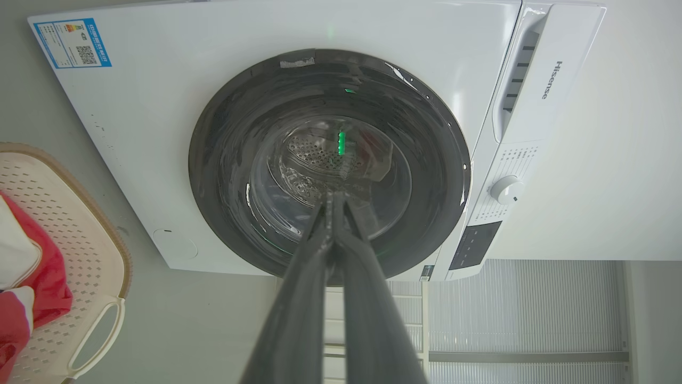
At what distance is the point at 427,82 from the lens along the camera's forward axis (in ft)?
1.100
